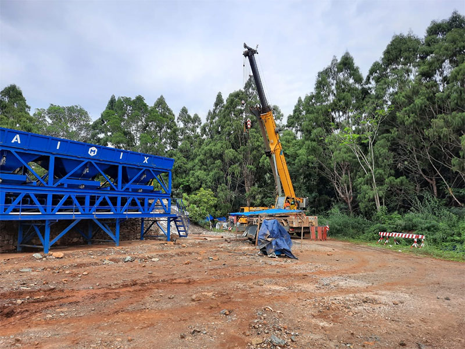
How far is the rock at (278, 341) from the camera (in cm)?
398.2
